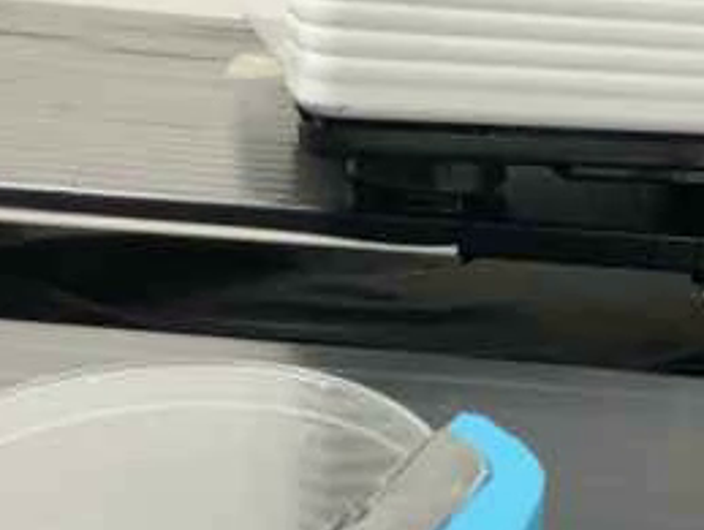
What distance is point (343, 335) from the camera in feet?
2.726

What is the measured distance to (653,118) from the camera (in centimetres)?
38.9

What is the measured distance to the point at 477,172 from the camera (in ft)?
1.604

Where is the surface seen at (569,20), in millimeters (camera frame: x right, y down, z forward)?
(67, -75, 377)

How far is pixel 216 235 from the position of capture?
467 millimetres

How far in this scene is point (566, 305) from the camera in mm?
902

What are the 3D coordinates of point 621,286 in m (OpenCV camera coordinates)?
(0.210, 0.016, 0.941)

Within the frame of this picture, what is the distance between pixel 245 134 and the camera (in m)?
0.583

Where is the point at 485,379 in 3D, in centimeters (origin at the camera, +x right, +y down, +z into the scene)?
(2.9, 2.5, 26.9)

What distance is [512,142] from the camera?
0.401 m

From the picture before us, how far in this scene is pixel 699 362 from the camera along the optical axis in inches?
31.96

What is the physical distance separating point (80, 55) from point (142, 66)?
0.047m

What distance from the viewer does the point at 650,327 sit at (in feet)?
2.847
